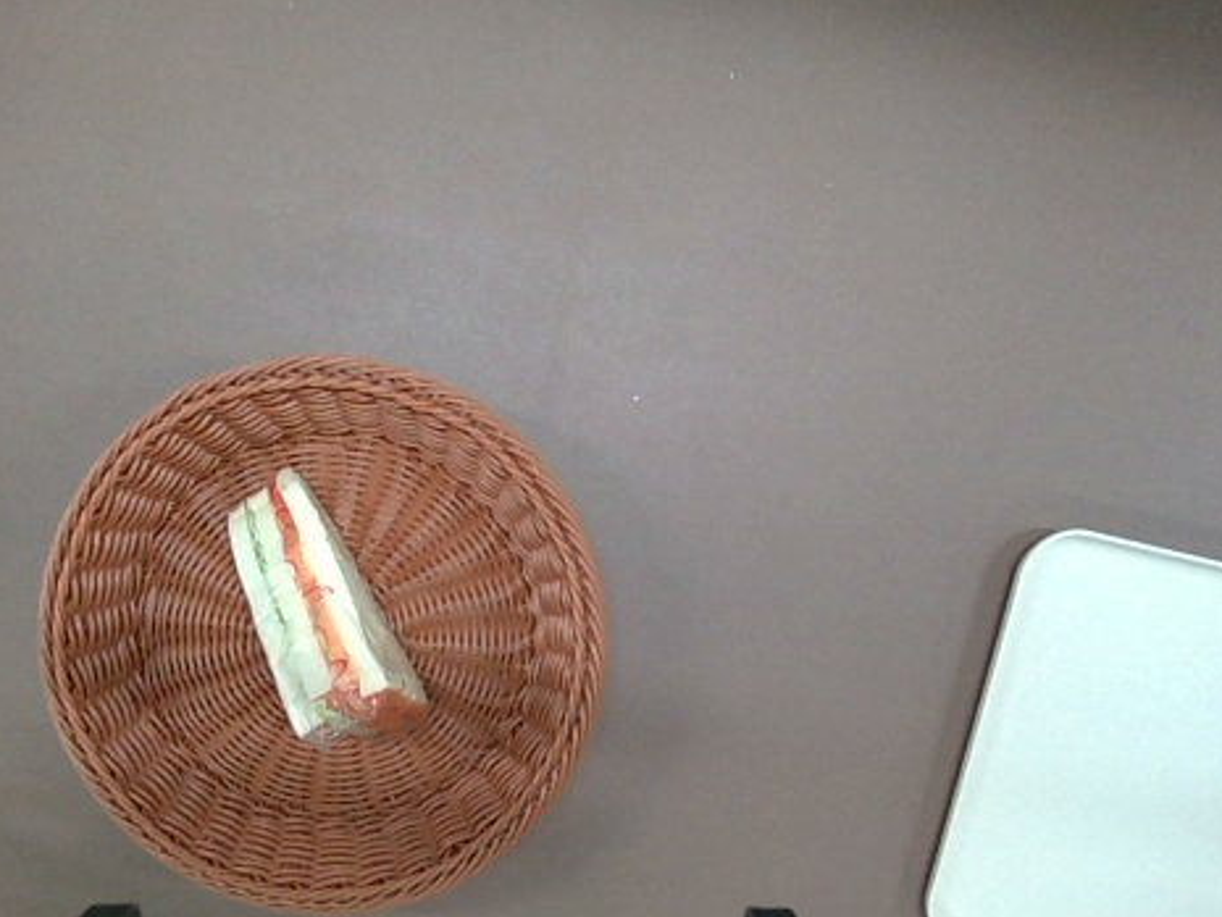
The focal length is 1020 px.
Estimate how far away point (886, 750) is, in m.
0.608
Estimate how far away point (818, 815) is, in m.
0.610
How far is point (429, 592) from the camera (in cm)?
56.7
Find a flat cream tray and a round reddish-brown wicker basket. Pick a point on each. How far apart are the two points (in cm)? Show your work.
Flat cream tray: pixel (1165, 781), depth ≈ 61.8 cm
Round reddish-brown wicker basket: pixel (156, 742), depth ≈ 56.4 cm
Difference in the image plane ≈ 59.6 cm
Depth difference = 61.8 - 56.4 = 5.4 cm
Straight-line distance = √(difference in the image plane² + depth difference²) = √(59.6² + 5.4²) = 59.8 cm
